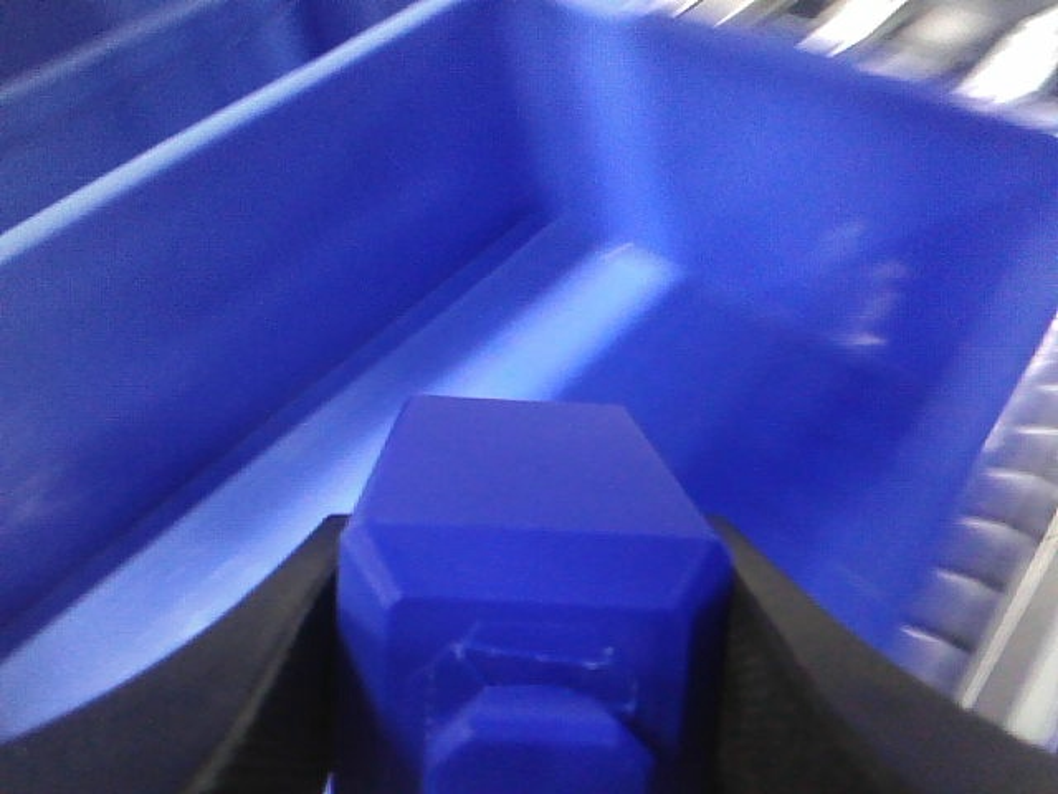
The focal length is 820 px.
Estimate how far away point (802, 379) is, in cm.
45.3
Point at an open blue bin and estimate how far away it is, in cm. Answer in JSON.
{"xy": [247, 330], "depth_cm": 42.4}
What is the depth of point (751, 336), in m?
0.484
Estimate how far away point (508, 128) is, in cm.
50.1
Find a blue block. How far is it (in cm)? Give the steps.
Position in the image: (526, 579)
Endpoints: (338, 595), (728, 595)
Size in the image = 728 - 338 = 390 px
Physical size ≈ 4.4 cm
Distance from the camera = focal length × physical size / size in the image = 820 × 4.4 / 390 = 9.3 cm
